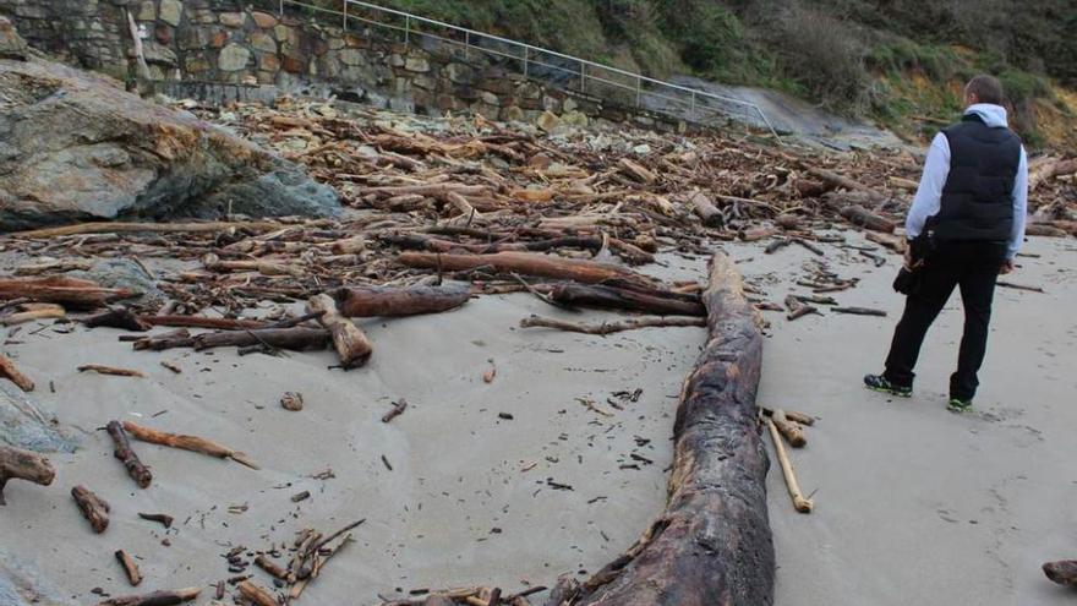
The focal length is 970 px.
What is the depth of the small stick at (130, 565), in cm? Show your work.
Opposite edges: (119, 549), (138, 585)
Physical size ≈ 13.3 cm
Apparent size = √((138 − 119)² + (585 − 549)²) = 41 px
Depth = focal length × physical size ÷ apparent size = 970 × 13.3 ÷ 41 = 314.7 cm
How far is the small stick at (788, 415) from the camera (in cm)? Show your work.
Opposite edges: (759, 408), (814, 422)
Physical size ≈ 29.4 cm
Apparent size = √((814 − 759)² + (422 − 408)²) = 57 px
Depth = focal length × physical size ÷ apparent size = 970 × 29.4 ÷ 57 = 500.3 cm
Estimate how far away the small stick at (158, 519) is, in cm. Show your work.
Opposite edges: (138, 513), (171, 525)
Physical size ≈ 12.5 cm
Apparent size = √((171 − 138)² + (525 − 513)²) = 35 px
Depth = focal length × physical size ÷ apparent size = 970 × 12.5 ÷ 35 = 346.4 cm
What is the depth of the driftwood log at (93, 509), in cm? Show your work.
Opposite edges: (74, 486), (104, 531)
Physical size ≈ 18.9 cm
Apparent size = √((104 − 74)² + (531 − 486)²) = 54 px
Depth = focal length × physical size ÷ apparent size = 970 × 18.9 ÷ 54 = 339.5 cm
